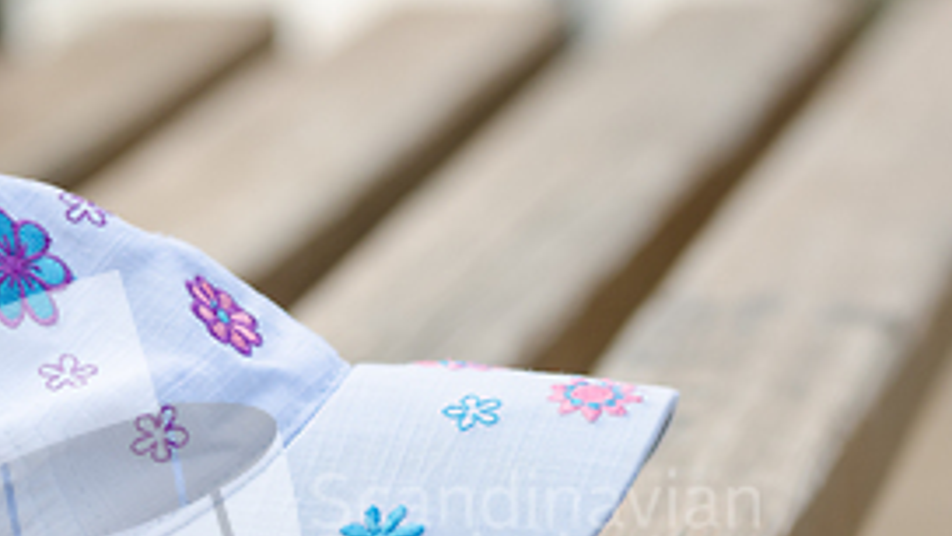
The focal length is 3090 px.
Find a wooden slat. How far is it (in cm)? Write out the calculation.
Pixel: (348, 131)
Edge pixels: (138, 225), (554, 26)
Apparent span = √((554 − 138)² + (225 − 26)²) = 461 px
Actual span ≈ 16.9 cm
Distance from the camera = focal length × actual span / apparent span = 3090 × 16.9 / 461 = 113.3 cm
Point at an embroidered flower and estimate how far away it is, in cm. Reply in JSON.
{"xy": [12, 268], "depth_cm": 73.4}
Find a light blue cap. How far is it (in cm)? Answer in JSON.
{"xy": [61, 460], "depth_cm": 72.4}
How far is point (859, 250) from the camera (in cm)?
98.2
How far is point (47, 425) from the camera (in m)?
0.722
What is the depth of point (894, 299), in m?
0.938
